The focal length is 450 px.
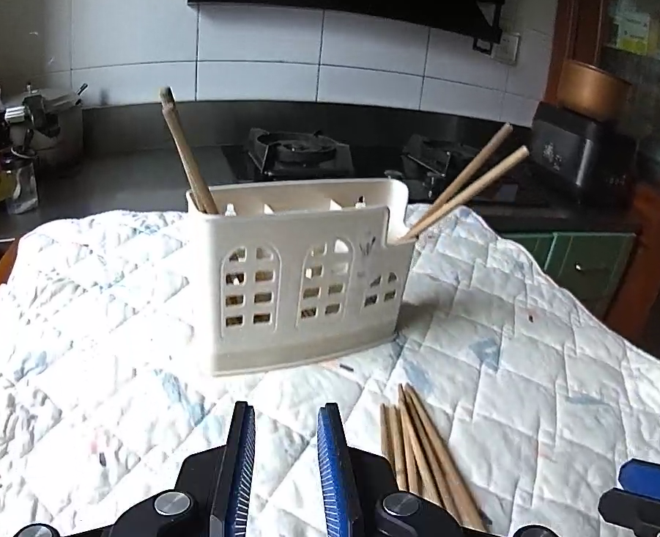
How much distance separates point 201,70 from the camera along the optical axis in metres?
1.051

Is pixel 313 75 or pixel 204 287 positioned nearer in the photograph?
pixel 204 287

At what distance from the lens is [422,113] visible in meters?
1.288

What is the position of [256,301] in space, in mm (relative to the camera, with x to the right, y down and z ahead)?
(-56, 25, 344)

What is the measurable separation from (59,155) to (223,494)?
3.251ft

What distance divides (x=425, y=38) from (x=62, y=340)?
1.235 metres

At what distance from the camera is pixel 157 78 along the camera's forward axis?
1.021m

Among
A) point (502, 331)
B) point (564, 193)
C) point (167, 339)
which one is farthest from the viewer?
point (564, 193)

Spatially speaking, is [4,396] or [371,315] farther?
[371,315]

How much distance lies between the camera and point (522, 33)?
1.270 m

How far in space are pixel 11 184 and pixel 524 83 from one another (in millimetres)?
1508

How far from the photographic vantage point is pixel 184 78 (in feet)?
3.432

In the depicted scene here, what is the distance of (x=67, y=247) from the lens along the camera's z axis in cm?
52.7

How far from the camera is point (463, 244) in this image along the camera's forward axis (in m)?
0.656

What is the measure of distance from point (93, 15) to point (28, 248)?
0.724 meters

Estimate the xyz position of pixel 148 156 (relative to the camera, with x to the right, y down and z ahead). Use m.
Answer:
(-0.432, -0.277, 1.008)

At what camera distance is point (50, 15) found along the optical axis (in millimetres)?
833

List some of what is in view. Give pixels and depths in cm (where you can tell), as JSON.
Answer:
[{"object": "white utensil caddy", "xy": [307, 284], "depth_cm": 35.1}, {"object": "steel worktop", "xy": [106, 180], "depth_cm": 83.4}, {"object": "wooden handle", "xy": [186, 151]}]
